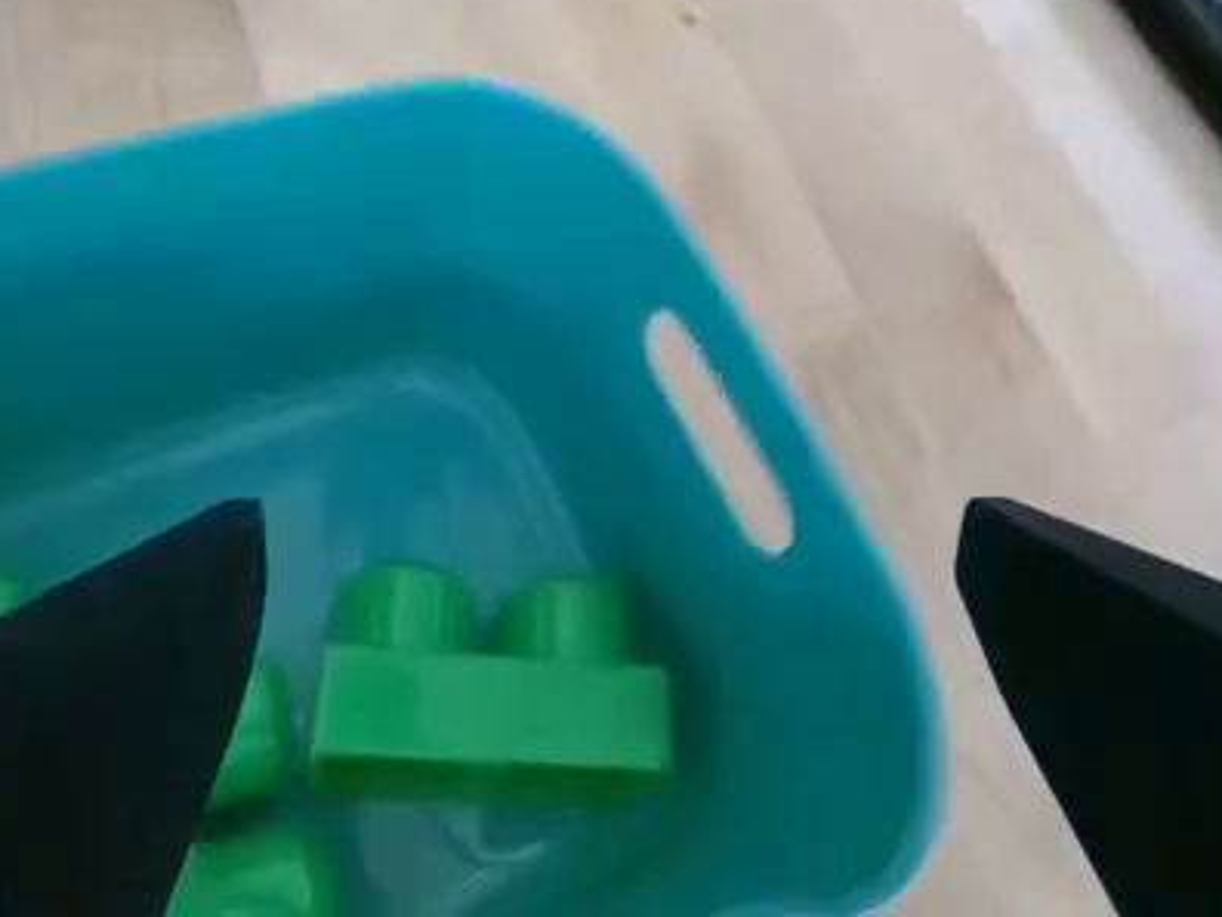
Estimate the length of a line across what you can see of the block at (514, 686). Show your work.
Real size ≈ 6.2 cm
Edge pixels: (321, 678), (666, 693)
Size in the image = sqrt((666 - 321)^2 + (693 - 678)^2) = 345 px
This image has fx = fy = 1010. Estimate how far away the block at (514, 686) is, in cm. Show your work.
Distance = focal length * real size / size in the image = 1010 * 6.2 / 345 = 18.2 cm
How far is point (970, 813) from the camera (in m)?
0.22
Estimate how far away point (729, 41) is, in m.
0.31
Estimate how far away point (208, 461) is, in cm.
21.4
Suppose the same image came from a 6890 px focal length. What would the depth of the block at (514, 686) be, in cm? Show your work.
Distance = focal length * real size / size in the image = 6890 * 6.2 / 345 = 123.8 cm
